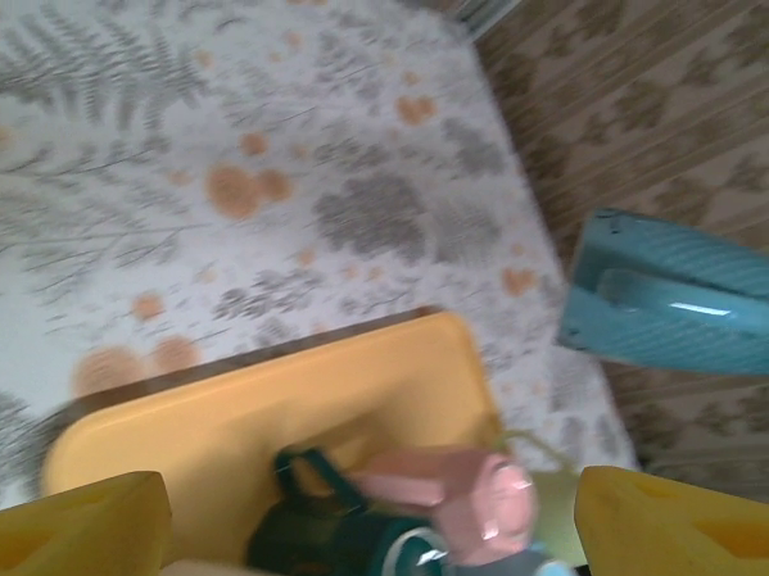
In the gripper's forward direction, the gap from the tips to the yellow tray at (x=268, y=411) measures 21.4 cm.
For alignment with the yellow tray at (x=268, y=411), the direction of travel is left.
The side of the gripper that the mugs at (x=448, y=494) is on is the right.
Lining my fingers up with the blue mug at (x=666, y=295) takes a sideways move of 12.9 cm right.
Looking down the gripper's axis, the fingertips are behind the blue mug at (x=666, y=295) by 12.6 cm.
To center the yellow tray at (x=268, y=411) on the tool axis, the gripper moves 6.8 cm left and 14.6 cm down.
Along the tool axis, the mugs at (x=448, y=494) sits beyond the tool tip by 16.1 cm.
